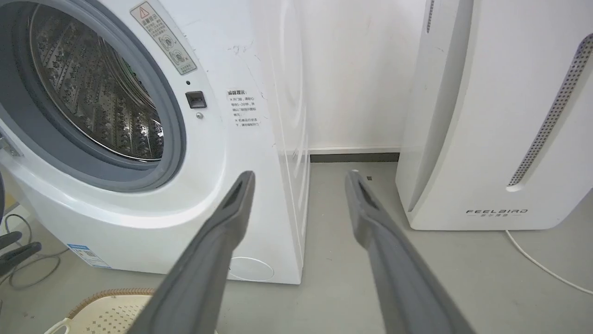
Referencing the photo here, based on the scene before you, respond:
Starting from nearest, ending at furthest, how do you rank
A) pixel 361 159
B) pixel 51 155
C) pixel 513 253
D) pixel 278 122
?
pixel 278 122 < pixel 51 155 < pixel 513 253 < pixel 361 159

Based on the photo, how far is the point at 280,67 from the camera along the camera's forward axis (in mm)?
347

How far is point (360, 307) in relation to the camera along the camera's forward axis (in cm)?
51.9

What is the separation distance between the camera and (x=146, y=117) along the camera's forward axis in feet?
2.318

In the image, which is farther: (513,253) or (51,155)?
(513,253)

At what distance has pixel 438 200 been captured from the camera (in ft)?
1.806

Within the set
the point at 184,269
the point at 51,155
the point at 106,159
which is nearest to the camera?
the point at 184,269

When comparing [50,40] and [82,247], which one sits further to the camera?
[82,247]

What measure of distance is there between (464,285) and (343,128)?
0.574 meters

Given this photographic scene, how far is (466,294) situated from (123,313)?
0.763 metres

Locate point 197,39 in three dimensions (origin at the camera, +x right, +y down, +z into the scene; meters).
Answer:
(-0.103, -0.132, 0.233)

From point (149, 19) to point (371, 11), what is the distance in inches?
23.47

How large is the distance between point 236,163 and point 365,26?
0.583 meters

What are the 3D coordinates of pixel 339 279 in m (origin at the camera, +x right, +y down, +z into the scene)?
(0.108, 0.287, 0.572)

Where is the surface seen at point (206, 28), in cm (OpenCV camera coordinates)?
(-9.1, -13.9, 22.6)

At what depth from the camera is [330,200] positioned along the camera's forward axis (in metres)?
0.789

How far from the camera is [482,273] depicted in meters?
0.543

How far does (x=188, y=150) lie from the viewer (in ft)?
1.150

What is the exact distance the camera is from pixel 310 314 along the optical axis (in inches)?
20.31

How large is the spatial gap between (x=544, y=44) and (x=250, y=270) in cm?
67.6

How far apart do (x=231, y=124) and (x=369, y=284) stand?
508 mm

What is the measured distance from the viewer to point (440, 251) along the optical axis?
0.602 metres
